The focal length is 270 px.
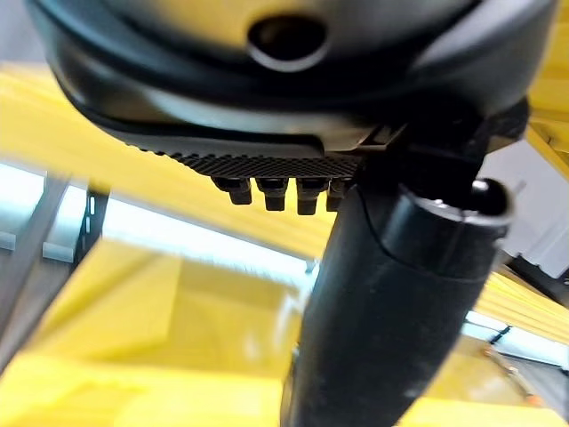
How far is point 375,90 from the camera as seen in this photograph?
0.161 feet

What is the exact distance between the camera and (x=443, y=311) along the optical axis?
7.1 cm

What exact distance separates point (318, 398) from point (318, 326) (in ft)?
0.097

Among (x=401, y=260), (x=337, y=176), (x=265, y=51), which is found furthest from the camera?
(x=337, y=176)

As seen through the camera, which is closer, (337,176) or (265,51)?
(265,51)

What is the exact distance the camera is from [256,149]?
69 millimetres

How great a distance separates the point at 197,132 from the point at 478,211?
0.071m

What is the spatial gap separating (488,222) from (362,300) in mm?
36

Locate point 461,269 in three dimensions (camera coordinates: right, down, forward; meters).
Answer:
(0.042, 0.011, 0.065)

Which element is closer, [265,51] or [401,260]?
[265,51]

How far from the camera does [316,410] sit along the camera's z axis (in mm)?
99

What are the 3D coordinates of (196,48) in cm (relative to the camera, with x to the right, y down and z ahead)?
(-1.6, -3.0, 4.5)

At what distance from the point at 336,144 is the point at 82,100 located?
5.4cm

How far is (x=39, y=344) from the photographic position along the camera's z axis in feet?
1.152

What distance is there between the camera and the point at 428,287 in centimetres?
6.8

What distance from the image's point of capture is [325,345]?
8.8 cm

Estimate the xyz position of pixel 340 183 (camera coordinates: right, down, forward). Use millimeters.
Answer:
(20, -17, 111)

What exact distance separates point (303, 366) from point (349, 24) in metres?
0.101

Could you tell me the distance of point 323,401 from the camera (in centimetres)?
9.6

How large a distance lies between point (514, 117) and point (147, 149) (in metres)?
0.087

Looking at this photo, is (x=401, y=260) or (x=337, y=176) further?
(x=337, y=176)

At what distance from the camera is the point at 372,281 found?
7.2 centimetres

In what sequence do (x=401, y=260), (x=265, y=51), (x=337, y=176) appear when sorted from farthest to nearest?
(x=337, y=176) → (x=401, y=260) → (x=265, y=51)
